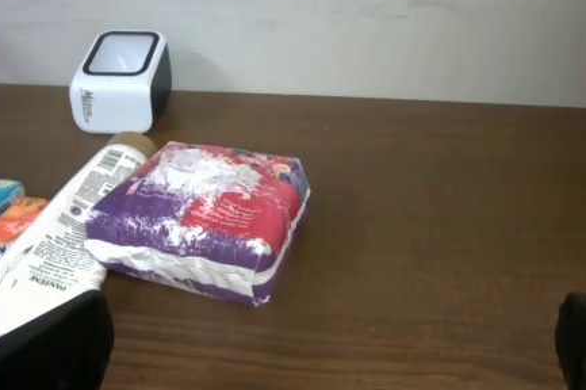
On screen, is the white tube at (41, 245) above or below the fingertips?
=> In the photo, the white tube at (41, 245) is above the fingertips.
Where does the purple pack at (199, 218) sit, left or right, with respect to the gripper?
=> Left, as far as I can tell.
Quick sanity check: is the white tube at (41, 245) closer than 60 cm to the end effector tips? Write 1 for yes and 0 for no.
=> 1
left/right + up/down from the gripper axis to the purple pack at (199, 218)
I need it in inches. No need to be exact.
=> Go 3 in to the left and 3 in down.
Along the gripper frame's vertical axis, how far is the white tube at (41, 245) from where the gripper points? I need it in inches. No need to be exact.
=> In the tool frame, the vertical correction needed to align with the white tube at (41, 245) is 4 in down.
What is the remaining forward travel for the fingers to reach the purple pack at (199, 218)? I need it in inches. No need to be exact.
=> 7 in or so.
